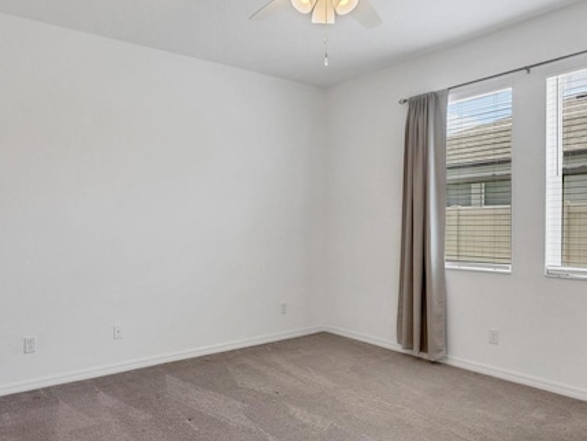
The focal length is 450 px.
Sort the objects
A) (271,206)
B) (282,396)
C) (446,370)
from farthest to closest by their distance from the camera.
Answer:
1. (271,206)
2. (446,370)
3. (282,396)

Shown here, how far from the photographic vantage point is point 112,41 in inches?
142

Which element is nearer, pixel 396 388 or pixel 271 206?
pixel 396 388

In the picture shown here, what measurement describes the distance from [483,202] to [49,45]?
11.8 ft

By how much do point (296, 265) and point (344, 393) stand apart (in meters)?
1.85

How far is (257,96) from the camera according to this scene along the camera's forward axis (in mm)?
4565

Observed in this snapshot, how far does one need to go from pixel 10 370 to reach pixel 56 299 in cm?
57

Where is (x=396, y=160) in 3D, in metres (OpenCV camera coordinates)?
(0.97, -0.57, 4.39)

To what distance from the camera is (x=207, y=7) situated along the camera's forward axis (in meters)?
3.13

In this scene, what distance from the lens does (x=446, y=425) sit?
274 centimetres

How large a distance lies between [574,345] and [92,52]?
4.14 metres

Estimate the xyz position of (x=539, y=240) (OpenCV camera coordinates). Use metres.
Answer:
(1.79, 0.15, 3.41)

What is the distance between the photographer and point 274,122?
4703mm

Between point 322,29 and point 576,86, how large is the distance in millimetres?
1854

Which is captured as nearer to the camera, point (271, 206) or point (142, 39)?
point (142, 39)

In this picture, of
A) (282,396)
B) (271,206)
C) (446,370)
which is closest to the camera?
(282,396)

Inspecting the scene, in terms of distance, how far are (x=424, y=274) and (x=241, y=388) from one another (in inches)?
72.3

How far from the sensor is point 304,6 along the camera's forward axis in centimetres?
248

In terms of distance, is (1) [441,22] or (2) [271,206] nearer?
(1) [441,22]

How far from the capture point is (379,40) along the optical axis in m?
3.77

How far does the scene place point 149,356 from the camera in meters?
3.76

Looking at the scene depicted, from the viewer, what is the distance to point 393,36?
3.68 m

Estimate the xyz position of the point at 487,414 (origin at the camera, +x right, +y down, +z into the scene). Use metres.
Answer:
(1.21, 1.22, 2.90)
